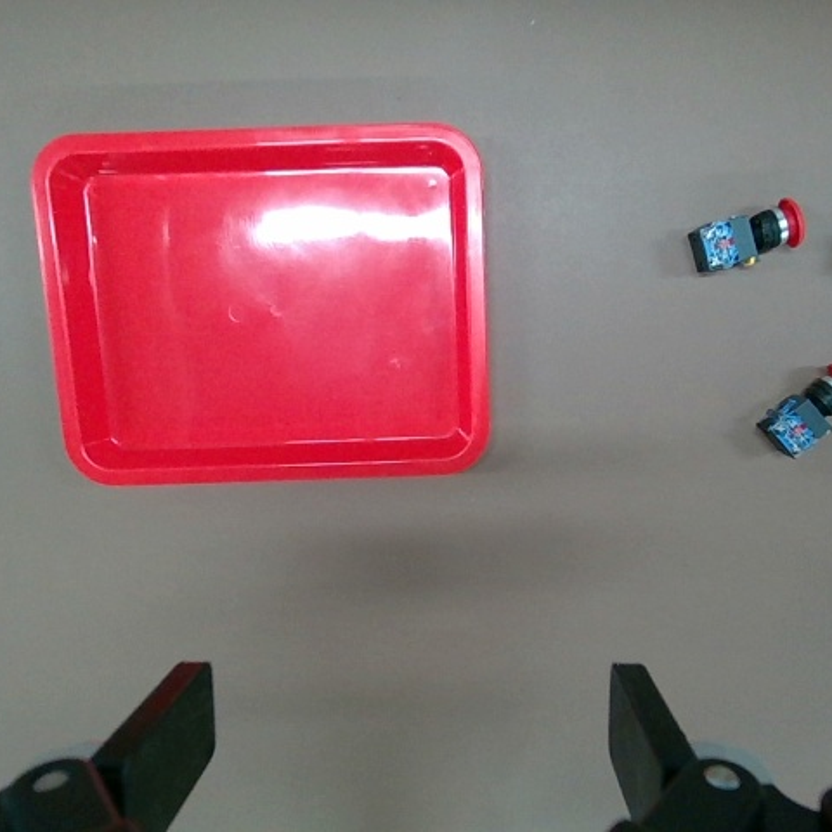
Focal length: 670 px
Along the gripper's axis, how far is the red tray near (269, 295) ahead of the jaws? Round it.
0.38 m in the pointing direction.

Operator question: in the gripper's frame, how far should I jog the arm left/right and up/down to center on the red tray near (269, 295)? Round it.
The alignment correction needed for the red tray near (269, 295) in gripper coordinates is 0.14 m to the left and 0.13 m up.

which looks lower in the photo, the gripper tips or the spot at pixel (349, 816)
In the photo, the spot at pixel (349, 816) appears lower than the gripper tips.

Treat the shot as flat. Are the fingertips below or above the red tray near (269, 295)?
In the shot, the fingertips are below the red tray near (269, 295).

